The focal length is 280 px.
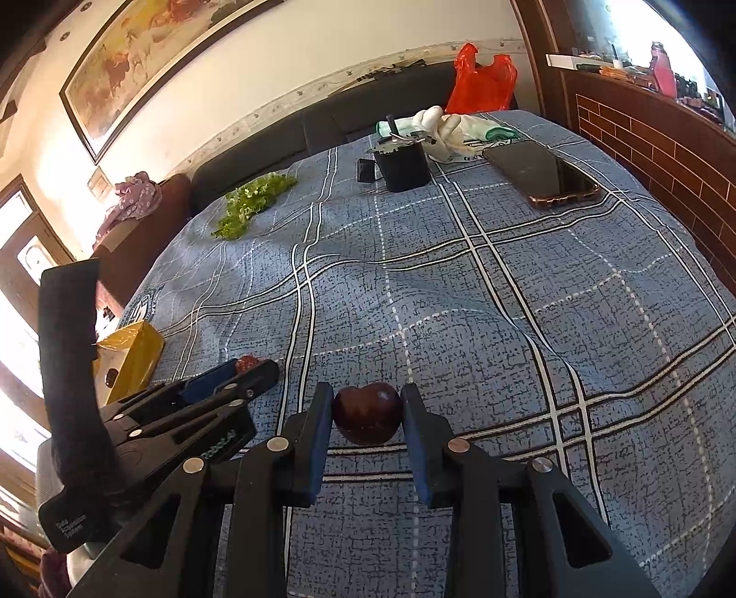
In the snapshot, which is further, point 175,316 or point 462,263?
point 175,316

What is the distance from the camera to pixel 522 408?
0.113 m

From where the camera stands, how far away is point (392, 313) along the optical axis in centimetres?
17.5

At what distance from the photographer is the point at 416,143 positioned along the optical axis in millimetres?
260

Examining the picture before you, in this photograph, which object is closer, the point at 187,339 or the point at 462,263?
the point at 462,263

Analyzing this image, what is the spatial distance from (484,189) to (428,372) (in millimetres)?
194

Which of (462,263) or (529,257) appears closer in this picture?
(529,257)

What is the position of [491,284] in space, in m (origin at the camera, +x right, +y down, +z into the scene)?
(0.083, -0.022, 0.171)

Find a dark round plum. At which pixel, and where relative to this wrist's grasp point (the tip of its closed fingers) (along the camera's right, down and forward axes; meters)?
(366, 412), offset (0.000, 0.001, -0.023)

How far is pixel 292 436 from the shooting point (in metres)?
0.086

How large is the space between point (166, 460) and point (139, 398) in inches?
4.11

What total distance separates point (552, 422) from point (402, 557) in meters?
0.091

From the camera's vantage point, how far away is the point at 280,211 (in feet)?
1.255

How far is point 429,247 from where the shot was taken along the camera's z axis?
0.216m

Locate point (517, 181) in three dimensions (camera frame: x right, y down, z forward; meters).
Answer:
(0.143, -0.126, 0.213)

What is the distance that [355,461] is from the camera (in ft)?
0.436

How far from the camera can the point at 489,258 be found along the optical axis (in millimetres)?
184

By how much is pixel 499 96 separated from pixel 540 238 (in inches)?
37.30
